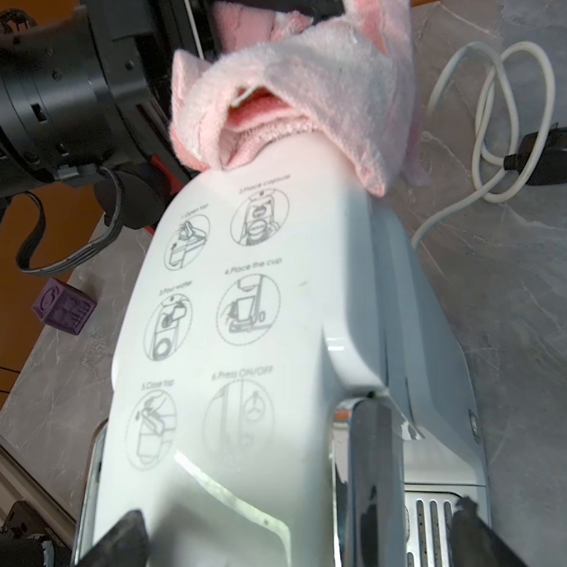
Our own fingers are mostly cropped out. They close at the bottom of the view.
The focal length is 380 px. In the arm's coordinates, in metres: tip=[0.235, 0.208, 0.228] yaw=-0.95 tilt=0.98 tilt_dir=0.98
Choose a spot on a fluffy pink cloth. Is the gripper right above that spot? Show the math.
Fluffy pink cloth: pixel (295, 77)
Spot straight below the gripper: (303, 531)
Offset right in the image ≈ 0.010 m, after correcting for the viewing angle (in raw pixels, the point is left of the landing spot)
Offset up in the image ≈ 0.123 m
Image right, in the arm's axes = (cos(yaw), sin(yaw)) = (cos(-0.95), sin(-0.95)) = (0.582, -0.813)
Image up, in the arm's axes = (-sin(yaw), cos(yaw)) = (0.813, 0.582)
Move = offset right × image right + offset up × image up = 0.010 × (0.582, -0.813) + 0.123 × (0.813, 0.582) = (0.106, 0.063) m
New position = tip + move = (0.235, 0.208) + (0.106, 0.063) = (0.341, 0.271) m
Length of the move = √(0.106² + 0.063²) = 0.123 m
Lined up (within 0.02 m)? 0.123 ≥ 0.02, so no
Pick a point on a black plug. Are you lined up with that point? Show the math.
Black plug: pixel (557, 168)
Spot straight below the gripper: (303, 531)
Offset right in the image ≈ 0.126 m
Offset up in the image ≈ 0.244 m
Image right, in the arm's axes = (cos(yaw), sin(yaw)) = (cos(-0.95), sin(-0.95)) = (0.582, -0.813)
Image up, in the arm's axes = (-sin(yaw), cos(yaw)) = (0.813, 0.582)
Move = offset right × image right + offset up × image up = 0.126 × (0.582, -0.813) + 0.244 × (0.813, 0.582) = (0.272, 0.040) m
New position = tip + move = (0.235, 0.208) + (0.272, 0.040) = (0.507, 0.248) m
Length of the move = √(0.272² + 0.040²) = 0.275 m
Lined up (within 0.02 m)? 0.275 ≥ 0.02, so no
